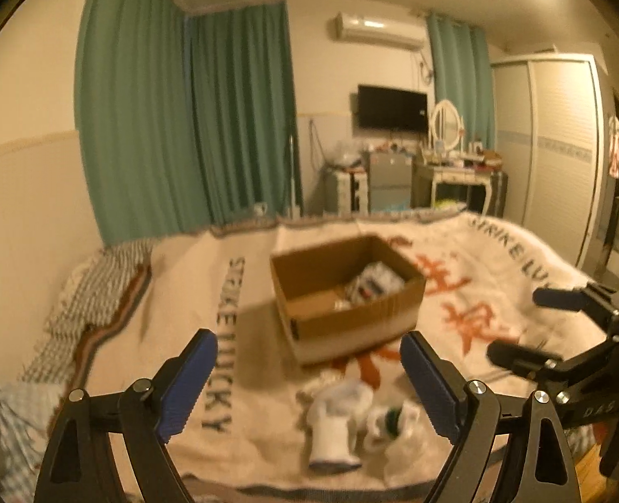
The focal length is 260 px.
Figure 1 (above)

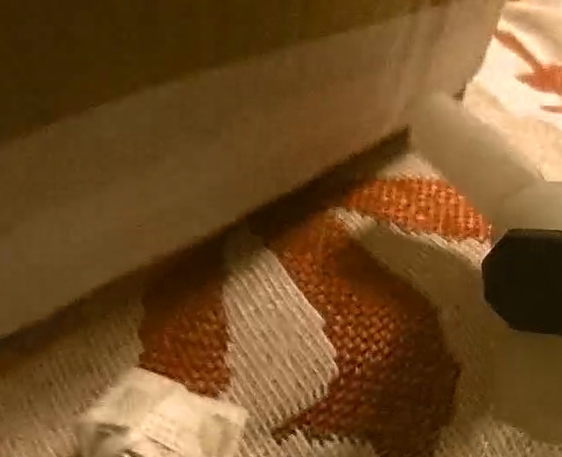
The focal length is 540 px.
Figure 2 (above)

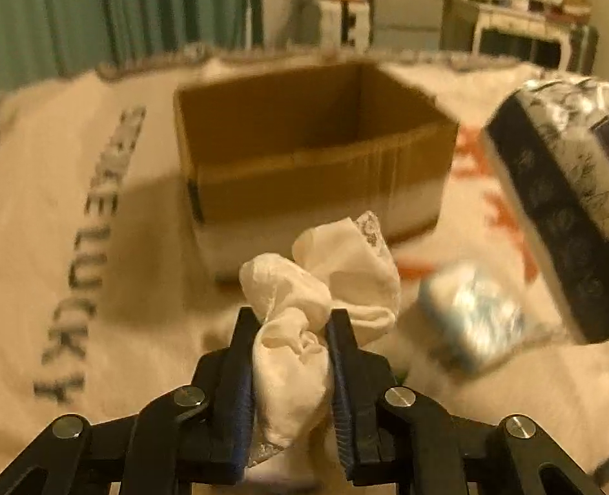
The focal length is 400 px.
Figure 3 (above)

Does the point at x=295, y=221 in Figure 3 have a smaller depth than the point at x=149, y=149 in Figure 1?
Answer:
Yep.
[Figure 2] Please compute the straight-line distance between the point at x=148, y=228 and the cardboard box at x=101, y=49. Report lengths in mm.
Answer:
About 44 mm.
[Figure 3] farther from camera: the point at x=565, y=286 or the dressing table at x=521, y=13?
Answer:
The dressing table at x=521, y=13.
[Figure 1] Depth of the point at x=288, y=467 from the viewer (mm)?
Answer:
About 218 mm.
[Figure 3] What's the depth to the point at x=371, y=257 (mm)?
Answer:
About 144 mm.
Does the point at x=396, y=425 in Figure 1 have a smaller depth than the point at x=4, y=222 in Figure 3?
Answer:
Yep.
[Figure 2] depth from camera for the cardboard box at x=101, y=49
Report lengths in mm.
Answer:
About 71 mm.
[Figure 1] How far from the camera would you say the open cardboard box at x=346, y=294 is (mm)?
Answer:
About 467 mm.
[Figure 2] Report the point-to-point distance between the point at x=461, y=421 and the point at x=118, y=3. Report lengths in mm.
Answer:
About 110 mm.
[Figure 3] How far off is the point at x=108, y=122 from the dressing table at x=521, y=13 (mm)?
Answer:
About 2227 mm.
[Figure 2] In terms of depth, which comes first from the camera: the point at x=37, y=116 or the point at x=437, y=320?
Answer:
The point at x=37, y=116.
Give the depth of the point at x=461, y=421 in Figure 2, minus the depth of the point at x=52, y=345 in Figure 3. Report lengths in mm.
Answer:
-149 mm.
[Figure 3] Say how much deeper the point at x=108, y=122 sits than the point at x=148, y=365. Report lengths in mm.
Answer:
About 244 mm.
